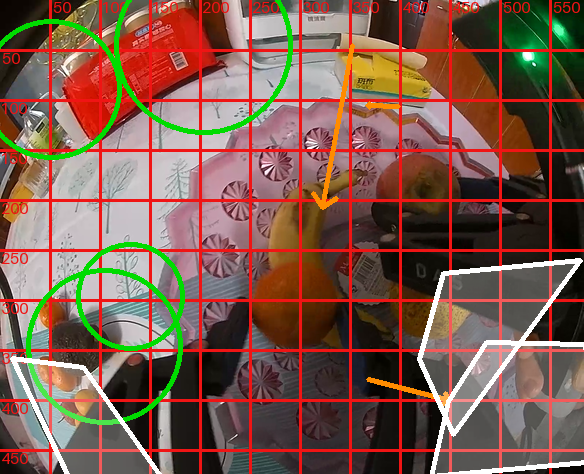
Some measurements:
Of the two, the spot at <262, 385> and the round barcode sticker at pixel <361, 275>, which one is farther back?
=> The round barcode sticker at pixel <361, 275>
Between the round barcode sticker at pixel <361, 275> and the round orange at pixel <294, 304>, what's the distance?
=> 9.5 centimeters
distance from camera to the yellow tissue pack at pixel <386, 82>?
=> 23.2 centimeters
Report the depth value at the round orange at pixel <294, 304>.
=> 9.8 centimeters
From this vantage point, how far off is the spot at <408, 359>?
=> 6.5 centimeters
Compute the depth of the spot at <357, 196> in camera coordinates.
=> 19.3 centimeters
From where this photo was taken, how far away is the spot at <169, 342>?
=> 16.3 centimeters
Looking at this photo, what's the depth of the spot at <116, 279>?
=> 18.3 centimeters
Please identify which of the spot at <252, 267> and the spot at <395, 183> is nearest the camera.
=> The spot at <395, 183>
